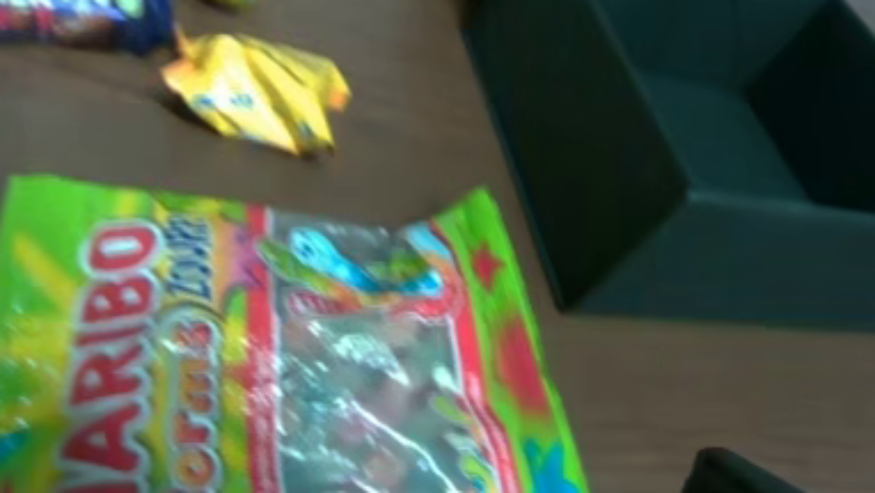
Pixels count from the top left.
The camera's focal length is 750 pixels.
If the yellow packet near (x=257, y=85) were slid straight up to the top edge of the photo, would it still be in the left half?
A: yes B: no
A
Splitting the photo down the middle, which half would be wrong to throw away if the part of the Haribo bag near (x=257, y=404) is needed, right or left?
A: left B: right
A
